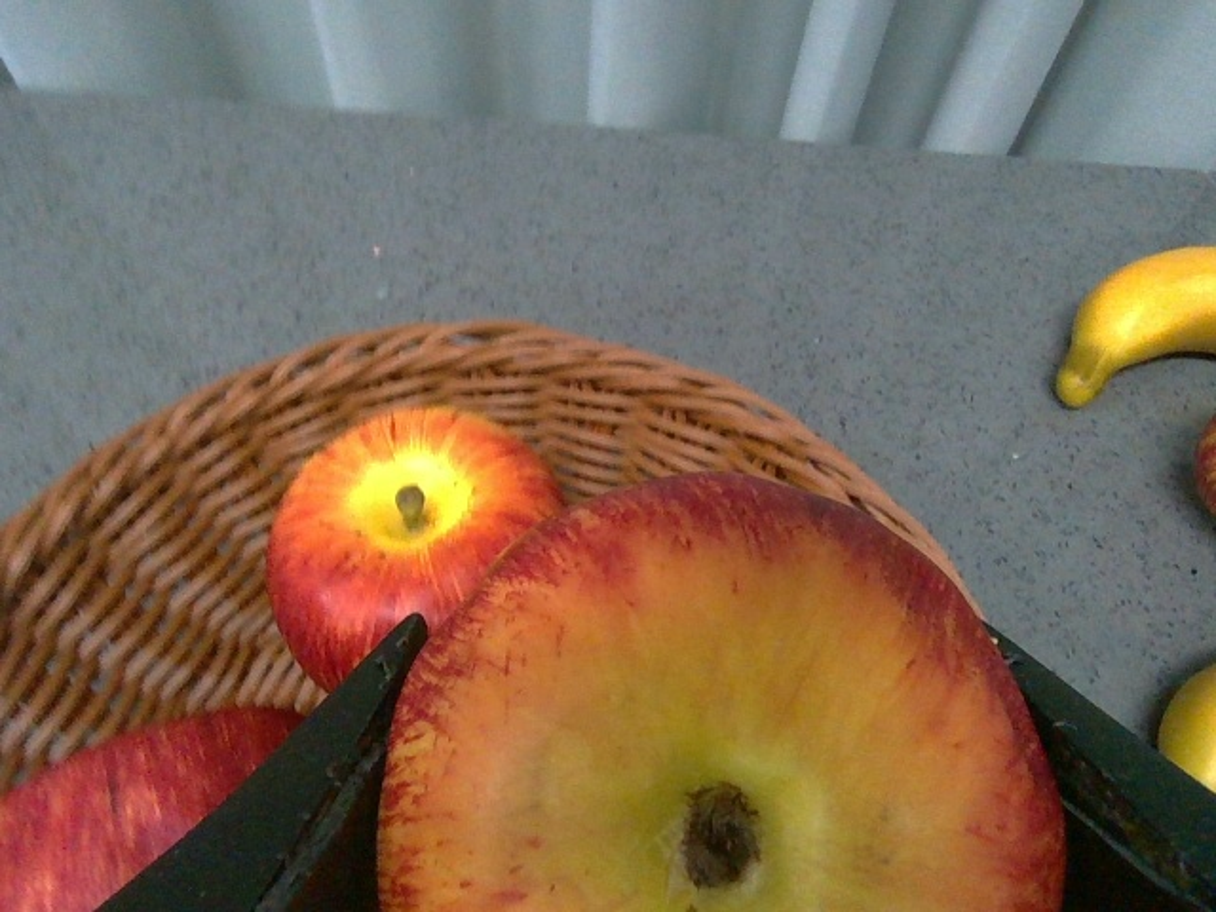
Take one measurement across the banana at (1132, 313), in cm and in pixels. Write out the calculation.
Actual span ≈ 3.8 cm
Endpoints: (1115, 270), (1151, 358)
Apparent span = √((1151 - 1115)² + (358 - 270)²) = 95 px
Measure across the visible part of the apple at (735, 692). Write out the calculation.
Actual span ≈ 5.8 cm
Endpoints: (403, 692), (1019, 692)
Apparent span = 1019 - 403 = 616 px
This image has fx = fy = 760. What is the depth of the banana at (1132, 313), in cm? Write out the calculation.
Distance = focal length × actual span / apparent span = 760 × 3.8 / 95 = 30.4 cm
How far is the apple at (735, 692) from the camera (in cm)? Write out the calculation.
Distance = focal length × actual span / apparent span = 760 × 5.8 / 616 = 7.2 cm
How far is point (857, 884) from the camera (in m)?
0.06
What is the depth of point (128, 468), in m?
0.18
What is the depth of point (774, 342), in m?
0.31
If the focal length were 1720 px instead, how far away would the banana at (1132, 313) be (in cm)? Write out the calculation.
Distance = focal length × actual span / apparent span = 1720 × 3.8 / 95 = 68.8 cm
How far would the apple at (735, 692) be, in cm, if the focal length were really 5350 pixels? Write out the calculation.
Distance = focal length × actual span / apparent span = 5350 × 5.8 / 616 = 50.4 cm
